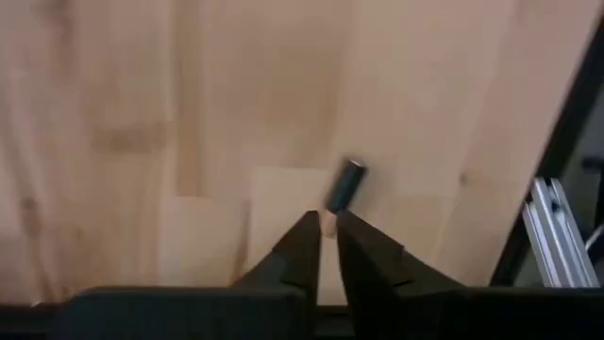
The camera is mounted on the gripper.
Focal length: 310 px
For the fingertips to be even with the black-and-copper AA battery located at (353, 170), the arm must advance 73 mm.
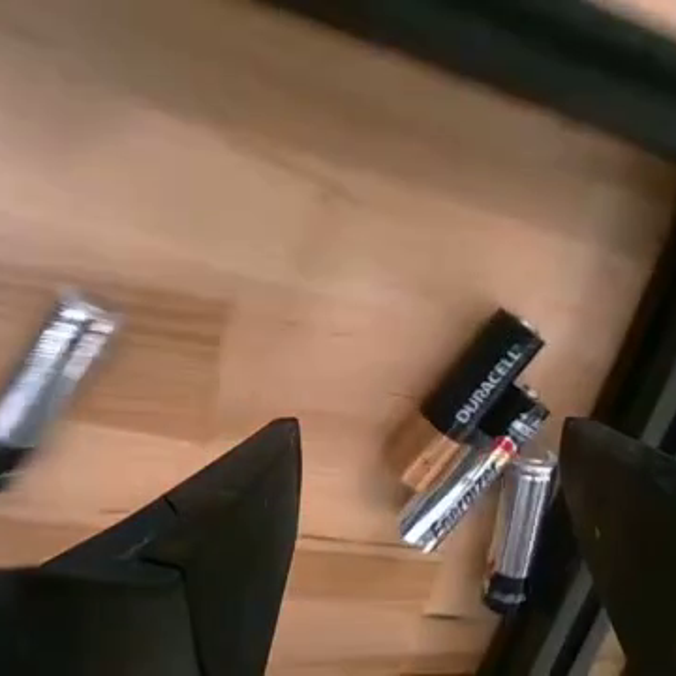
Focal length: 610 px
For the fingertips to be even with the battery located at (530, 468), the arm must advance 43 mm.
